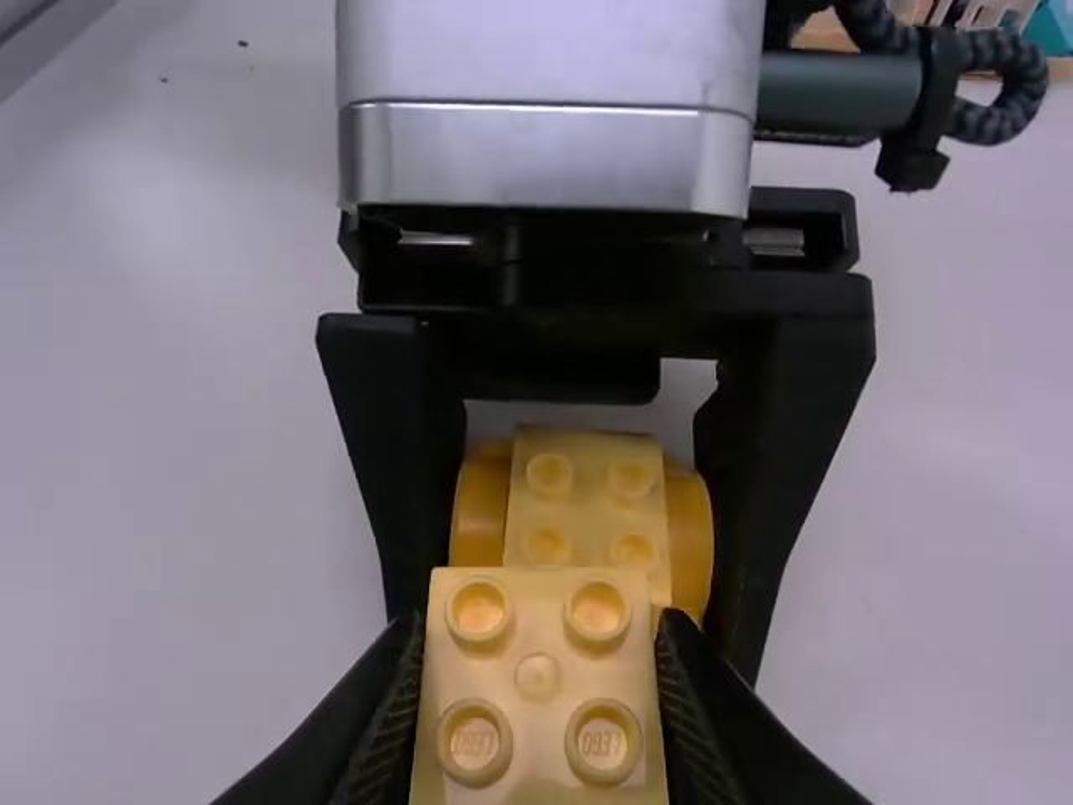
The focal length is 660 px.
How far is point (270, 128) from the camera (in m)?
0.28
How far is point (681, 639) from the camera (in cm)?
8.2
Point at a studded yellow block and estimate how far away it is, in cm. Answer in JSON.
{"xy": [539, 686], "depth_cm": 8.8}
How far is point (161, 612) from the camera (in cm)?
15.0
